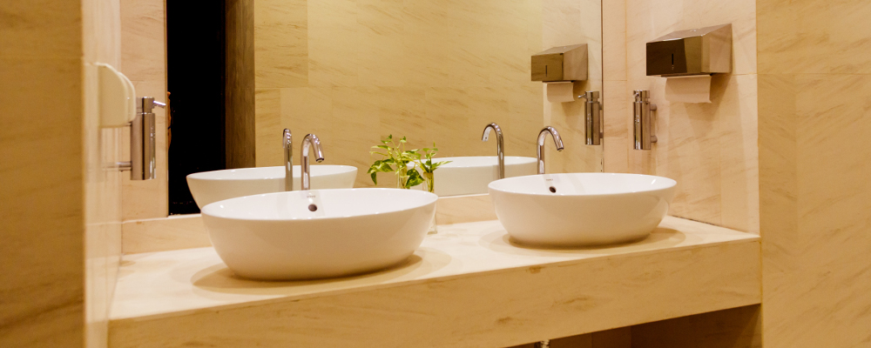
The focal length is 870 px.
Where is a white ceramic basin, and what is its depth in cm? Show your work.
Position in the image: (318, 230)
Opposite edges: (210, 237), (431, 220)
Apparent size = sqrt((431 - 210)**2 + (237 - 220)**2) = 222 px
True size ~ 42.0 cm
Depth = focal length * true size / apparent size = 870 * 42.0 / 222 = 164.6 cm
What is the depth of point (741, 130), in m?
2.050
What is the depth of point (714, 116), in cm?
212.7
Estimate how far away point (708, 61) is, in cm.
203.5
